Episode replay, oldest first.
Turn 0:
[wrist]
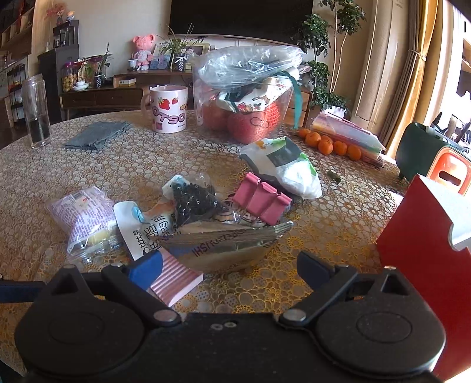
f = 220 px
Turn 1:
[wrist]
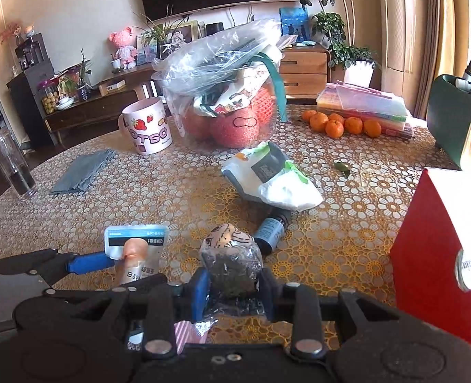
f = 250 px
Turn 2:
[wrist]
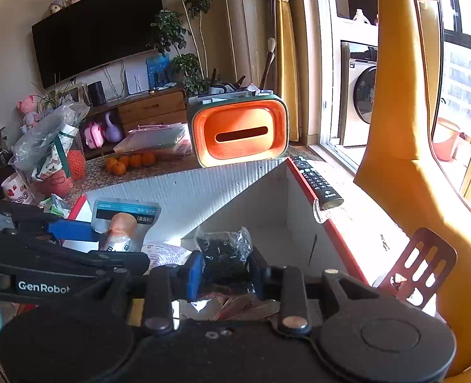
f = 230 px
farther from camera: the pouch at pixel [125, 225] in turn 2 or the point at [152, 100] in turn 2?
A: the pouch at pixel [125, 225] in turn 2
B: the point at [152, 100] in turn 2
B: the point at [152, 100] in turn 2
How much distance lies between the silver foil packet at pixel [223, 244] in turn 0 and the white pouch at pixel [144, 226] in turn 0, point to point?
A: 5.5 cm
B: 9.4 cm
B: 9.4 cm
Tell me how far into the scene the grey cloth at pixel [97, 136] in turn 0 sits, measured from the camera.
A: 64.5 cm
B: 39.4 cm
B: 39.4 cm
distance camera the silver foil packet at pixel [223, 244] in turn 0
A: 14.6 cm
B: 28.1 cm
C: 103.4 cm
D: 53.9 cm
A: 14.6 cm
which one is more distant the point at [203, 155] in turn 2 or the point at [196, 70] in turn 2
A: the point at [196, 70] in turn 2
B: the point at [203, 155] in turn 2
A: the point at [196, 70] in turn 2
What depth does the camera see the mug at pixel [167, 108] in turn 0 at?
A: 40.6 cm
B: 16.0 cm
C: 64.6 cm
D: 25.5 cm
A: 40.6 cm
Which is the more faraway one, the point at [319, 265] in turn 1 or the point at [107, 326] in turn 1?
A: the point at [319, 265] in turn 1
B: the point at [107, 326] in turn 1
A: the point at [319, 265] in turn 1
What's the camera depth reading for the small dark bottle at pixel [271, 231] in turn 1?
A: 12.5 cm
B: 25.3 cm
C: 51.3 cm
B: 25.3 cm
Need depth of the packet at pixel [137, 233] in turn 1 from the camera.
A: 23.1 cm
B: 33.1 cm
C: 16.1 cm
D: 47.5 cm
A: 23.1 cm
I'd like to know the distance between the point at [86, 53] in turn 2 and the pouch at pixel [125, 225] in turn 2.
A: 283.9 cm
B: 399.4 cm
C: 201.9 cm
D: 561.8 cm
C: 201.9 cm
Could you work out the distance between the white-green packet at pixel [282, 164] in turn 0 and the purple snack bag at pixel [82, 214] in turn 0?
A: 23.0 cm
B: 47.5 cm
A: 23.0 cm
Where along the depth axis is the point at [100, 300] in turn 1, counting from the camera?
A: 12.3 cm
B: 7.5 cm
B: 7.5 cm
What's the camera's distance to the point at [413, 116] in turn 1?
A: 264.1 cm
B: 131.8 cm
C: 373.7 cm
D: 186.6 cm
B: 131.8 cm
